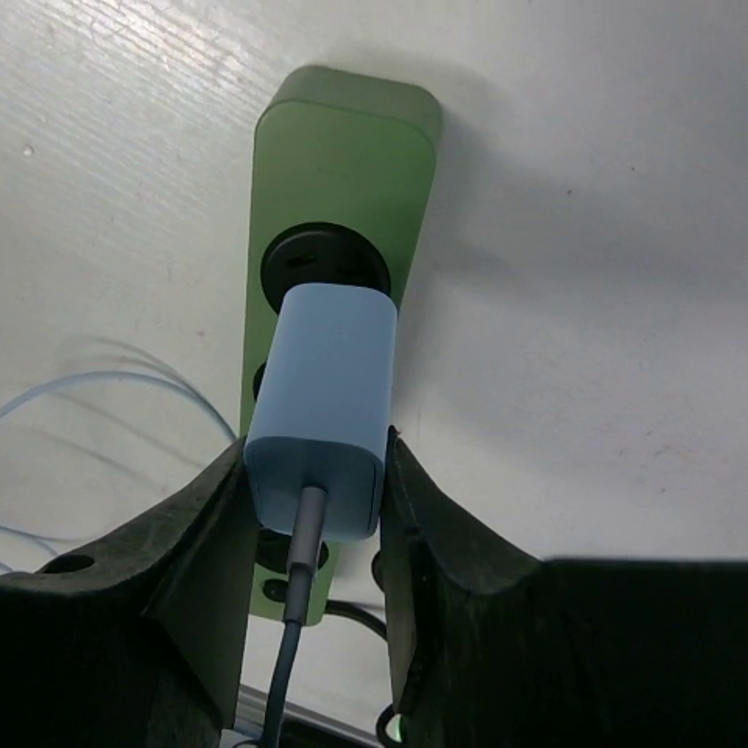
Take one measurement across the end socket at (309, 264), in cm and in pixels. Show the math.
Physical span ≈ 3.4 cm
Opposite edges: (261, 274), (379, 252)
Span in the image = √((379 − 261)² + (274 − 252)²) = 120 px
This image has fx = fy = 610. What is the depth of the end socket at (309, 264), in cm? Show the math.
Depth = focal length × physical span ÷ span in the image = 610 × 3.4 ÷ 120 = 17.3 cm
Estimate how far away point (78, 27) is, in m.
0.165
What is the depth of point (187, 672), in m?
0.058
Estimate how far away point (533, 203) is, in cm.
17.6
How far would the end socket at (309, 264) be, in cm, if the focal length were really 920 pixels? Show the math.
Depth = focal length × physical span ÷ span in the image = 920 × 3.4 ÷ 120 = 26.1 cm
